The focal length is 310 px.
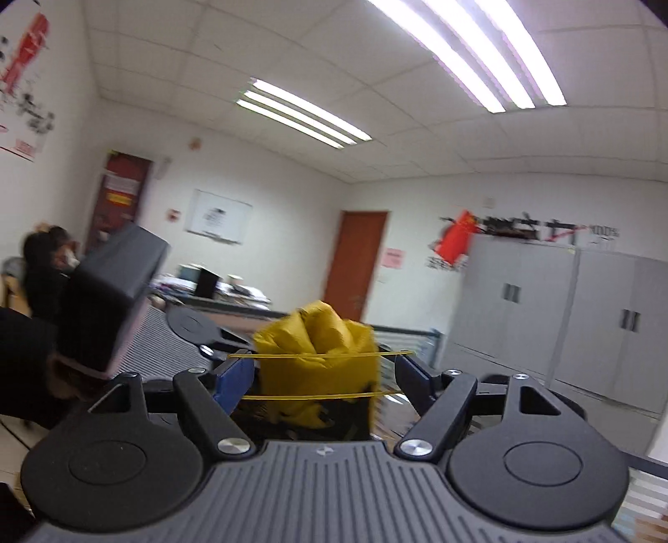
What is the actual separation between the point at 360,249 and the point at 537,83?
128.49 inches

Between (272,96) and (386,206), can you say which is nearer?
(272,96)

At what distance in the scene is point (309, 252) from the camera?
4.69 metres

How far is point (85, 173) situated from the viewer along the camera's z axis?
127.99 inches

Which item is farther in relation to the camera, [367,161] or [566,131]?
[367,161]

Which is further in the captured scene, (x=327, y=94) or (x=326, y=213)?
(x=326, y=213)

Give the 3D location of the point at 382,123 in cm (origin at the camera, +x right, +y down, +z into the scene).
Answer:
(52.7, -149.9, 269.0)

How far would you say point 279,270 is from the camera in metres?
4.55

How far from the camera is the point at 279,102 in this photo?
279.9 centimetres

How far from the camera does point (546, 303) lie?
1.80 metres

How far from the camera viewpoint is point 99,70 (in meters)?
2.29

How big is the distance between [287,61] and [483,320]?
2.59m

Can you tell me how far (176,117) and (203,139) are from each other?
0.57 m

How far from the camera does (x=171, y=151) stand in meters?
3.74

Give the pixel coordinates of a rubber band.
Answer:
(322,356)

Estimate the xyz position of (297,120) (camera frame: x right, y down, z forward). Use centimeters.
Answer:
(-32.6, -176.7, 312.8)

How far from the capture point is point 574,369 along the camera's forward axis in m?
1.51

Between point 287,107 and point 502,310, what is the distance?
2.78 m
